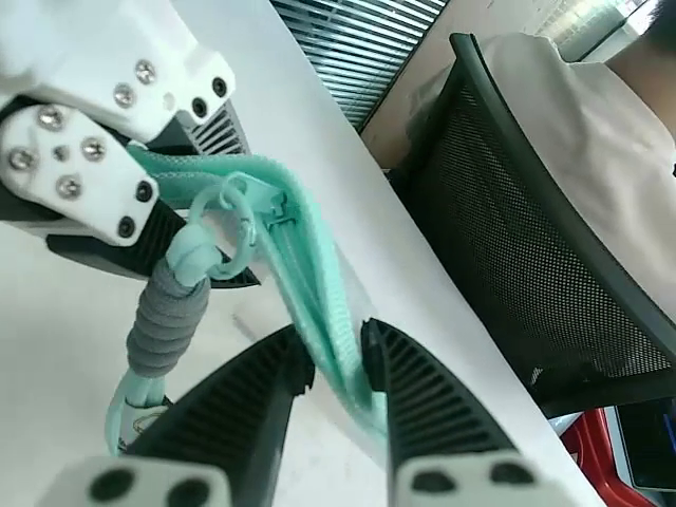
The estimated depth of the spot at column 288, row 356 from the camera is 0.115m.
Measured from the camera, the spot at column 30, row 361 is 0.247m away.
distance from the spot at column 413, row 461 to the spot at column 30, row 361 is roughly 0.243m
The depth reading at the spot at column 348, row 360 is 0.116m.
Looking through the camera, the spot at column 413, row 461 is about 0.080m away.
